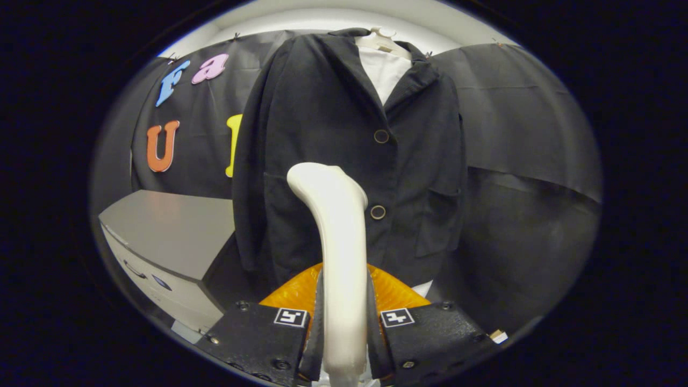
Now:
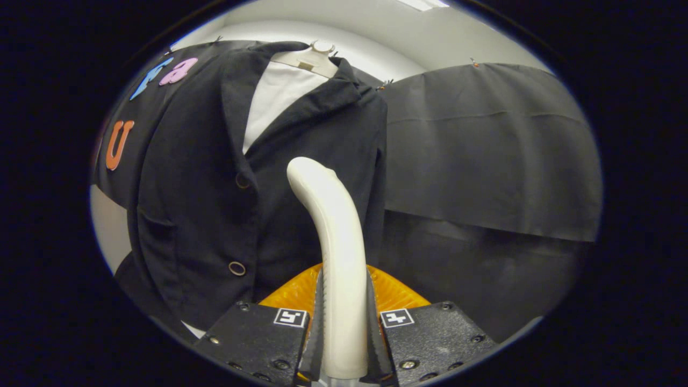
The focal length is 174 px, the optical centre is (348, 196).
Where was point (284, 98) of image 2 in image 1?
[388, 75]
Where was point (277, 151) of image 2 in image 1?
[399, 117]
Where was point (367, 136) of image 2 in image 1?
[452, 104]
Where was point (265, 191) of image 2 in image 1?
[400, 144]
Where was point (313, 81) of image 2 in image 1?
[402, 62]
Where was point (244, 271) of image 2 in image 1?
[384, 213]
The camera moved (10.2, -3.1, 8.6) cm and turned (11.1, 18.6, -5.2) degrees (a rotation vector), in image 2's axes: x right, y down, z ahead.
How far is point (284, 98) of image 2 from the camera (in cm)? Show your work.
In image 1: (388, 75)
Lens distortion: too large to triangulate
Estimated depth ≈ 20.0 cm
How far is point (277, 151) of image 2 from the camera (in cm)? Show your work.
In image 1: (399, 117)
Lens distortion: too large to triangulate
Estimated depth ≈ 19.8 cm
